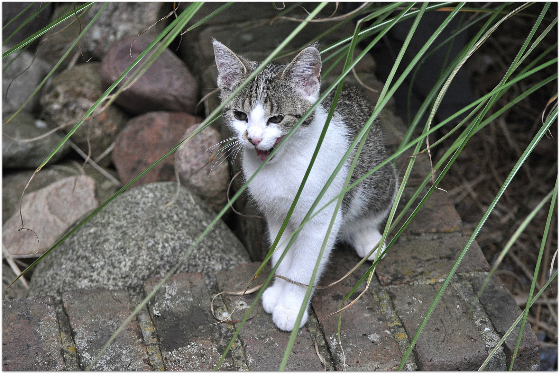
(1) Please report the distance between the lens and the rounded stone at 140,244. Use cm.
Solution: 63.1 cm
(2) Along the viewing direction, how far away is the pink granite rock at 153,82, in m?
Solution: 0.835 m
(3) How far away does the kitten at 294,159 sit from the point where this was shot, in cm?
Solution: 53.7 cm
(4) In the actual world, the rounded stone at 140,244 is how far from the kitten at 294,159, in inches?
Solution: 7.9 in
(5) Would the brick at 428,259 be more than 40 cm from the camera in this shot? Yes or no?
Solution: Yes
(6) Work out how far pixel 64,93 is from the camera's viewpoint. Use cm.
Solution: 87.9 cm
